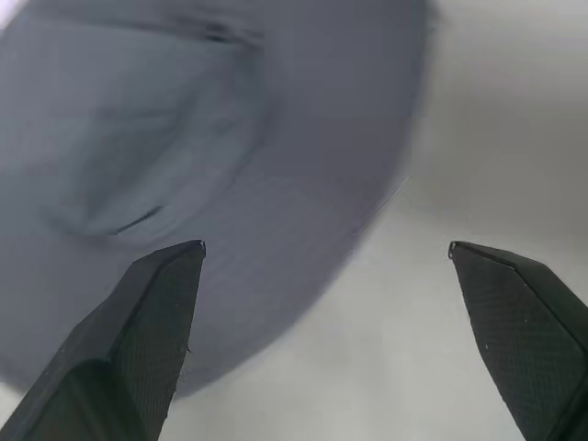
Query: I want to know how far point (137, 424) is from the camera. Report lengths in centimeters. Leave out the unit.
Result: 6.2
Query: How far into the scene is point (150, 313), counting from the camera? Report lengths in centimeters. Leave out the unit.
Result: 6.7
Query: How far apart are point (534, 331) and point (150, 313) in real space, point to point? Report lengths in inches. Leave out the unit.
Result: 2.9
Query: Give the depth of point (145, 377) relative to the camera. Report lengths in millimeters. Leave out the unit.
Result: 65
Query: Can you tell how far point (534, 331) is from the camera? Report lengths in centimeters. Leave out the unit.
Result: 6.8
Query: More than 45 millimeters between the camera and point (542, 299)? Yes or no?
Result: yes
